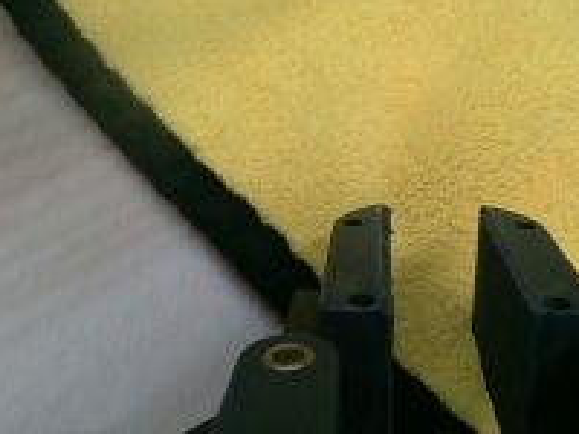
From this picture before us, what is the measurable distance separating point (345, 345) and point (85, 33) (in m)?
0.103

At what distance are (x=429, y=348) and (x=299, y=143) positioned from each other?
2.07 inches

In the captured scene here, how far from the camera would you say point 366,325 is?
72mm

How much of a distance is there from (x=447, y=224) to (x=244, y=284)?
0.124ft

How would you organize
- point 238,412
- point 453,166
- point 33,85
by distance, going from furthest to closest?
point 33,85 > point 453,166 > point 238,412

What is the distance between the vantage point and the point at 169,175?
4.96 inches

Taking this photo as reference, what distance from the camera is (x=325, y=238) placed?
117 millimetres

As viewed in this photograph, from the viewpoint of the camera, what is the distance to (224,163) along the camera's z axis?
0.127m

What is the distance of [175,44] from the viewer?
141 mm

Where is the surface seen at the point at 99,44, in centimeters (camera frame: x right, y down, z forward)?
(-4.0, -3.7, 14.2)

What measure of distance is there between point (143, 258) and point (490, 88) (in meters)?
0.080

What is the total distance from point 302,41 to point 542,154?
0.058 meters

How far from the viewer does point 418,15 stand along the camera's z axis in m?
0.144

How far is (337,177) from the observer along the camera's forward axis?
0.125 metres

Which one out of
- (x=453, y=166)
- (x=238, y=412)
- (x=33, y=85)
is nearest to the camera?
(x=238, y=412)

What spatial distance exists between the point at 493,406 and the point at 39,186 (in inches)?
3.59

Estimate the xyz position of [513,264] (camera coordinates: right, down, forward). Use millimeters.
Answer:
(29, 6, 78)

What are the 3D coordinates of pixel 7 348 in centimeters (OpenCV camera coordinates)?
(-4.6, 2.2, 11.0)

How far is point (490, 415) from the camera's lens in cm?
9.0

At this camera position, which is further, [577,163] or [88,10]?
[88,10]

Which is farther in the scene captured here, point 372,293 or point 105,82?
point 105,82

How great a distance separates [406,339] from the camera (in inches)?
3.77
